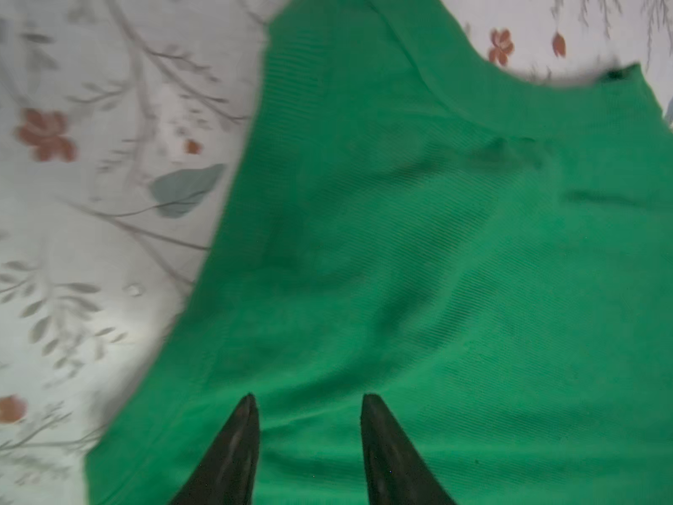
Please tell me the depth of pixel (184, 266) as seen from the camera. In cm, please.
11.6 centimeters
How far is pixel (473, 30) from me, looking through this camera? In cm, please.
13.9 centimeters
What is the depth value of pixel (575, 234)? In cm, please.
16.7 centimeters
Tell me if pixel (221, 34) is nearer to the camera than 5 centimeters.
no
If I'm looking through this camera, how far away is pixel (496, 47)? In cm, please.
14.4 centimeters
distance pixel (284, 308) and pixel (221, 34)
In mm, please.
109 millimeters
